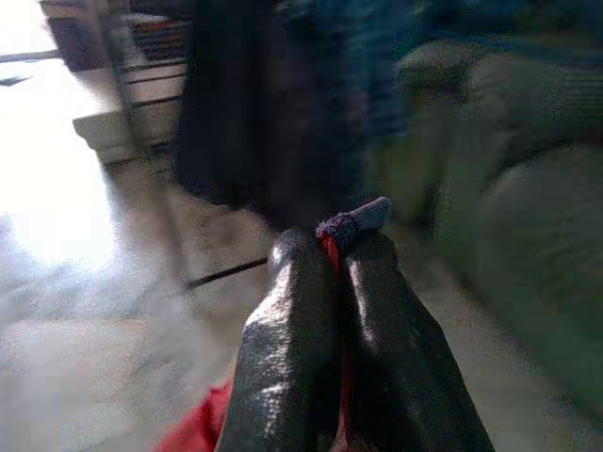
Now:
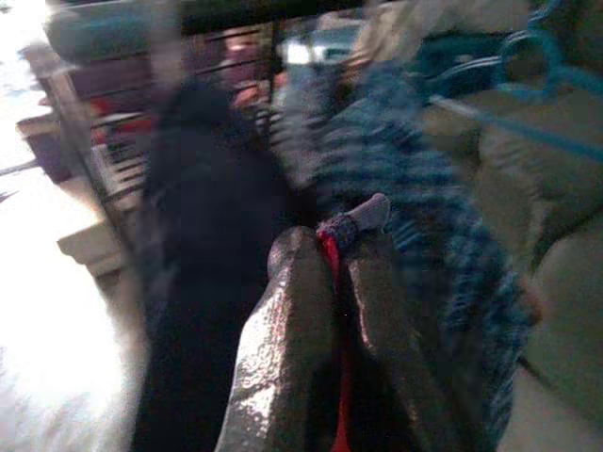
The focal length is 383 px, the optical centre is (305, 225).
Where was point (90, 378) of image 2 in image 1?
[93, 243]
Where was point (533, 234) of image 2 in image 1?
[493, 161]
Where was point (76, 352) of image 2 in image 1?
[83, 222]
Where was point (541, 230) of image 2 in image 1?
[500, 156]
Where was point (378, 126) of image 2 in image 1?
out of view
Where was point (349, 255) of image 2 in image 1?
on the gripper
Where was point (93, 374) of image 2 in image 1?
[96, 240]
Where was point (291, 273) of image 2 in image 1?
on the gripper
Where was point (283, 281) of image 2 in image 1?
on the gripper
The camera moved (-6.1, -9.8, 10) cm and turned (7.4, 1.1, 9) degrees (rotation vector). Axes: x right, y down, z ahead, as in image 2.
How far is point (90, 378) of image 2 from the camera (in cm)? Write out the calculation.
Same point in image 1: (93, 243)
Lens distortion: small
Corrected for the turn = (93, 243) rotated by (-7.4, -1.1, -9) degrees = (88, 328)
Disparity in y = 328 - 378 = -50 px
Pixels from centre = 328 - 225 = 103 px
Depth = (focal length × move down - pixels from centre × move ahead) / disparity = (383 × (-9.8) - 103 × 10) / (-50) = (-3753.4 - 1030) / (-50) = -4783.4 / (-50) = 95.7 cm
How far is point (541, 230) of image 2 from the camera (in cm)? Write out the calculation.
Same point in image 1: (500, 156)
Lens distortion: small
Corrected for the turn = (500, 156) rotated by (-7.4, -1.1, -9) degrees = (478, 178)
Disparity in x = 478 - 541 = -63 px
Pixels from centre = 478 - 305 = 173 px
Depth = (focal length × move right - pixels from centre × move ahead) / disparity = (383 × (-6.1) - 173 × 10) / (-63) = (-2336.3 - 1730) / (-63) = -4066.3 / (-63) = 64.5 cm
